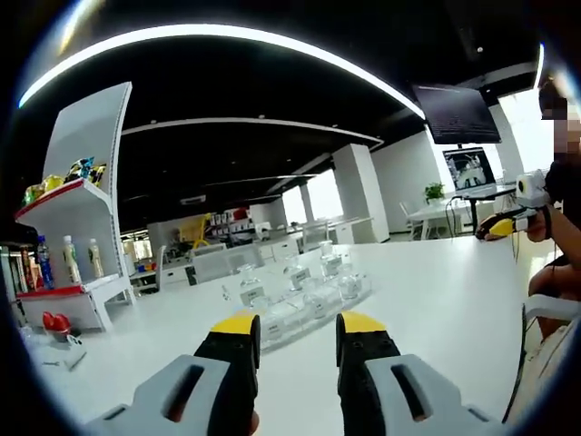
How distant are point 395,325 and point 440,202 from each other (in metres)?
2.801

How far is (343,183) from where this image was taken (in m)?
4.661

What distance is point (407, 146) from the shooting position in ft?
13.613

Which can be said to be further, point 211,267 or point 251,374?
point 211,267

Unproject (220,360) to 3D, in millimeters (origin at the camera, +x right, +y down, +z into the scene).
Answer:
(-30, 54, 56)

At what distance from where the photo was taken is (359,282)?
0.445 meters

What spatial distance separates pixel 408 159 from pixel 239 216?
4.915 meters

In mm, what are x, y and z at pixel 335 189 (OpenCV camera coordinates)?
(1086, -892, 5240)

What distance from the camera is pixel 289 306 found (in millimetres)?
357

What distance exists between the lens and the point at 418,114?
2.827 metres

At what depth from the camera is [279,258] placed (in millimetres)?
2610

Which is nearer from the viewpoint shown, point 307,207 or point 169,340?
point 169,340

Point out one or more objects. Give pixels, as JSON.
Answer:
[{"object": "clear reagent bottles", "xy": [251, 287]}]

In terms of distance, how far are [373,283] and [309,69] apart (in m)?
2.649

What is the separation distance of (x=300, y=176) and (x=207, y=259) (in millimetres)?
4739

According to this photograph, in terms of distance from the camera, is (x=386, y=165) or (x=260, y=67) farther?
(x=386, y=165)

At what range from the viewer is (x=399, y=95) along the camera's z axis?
2.225 m

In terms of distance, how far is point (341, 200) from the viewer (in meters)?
4.821
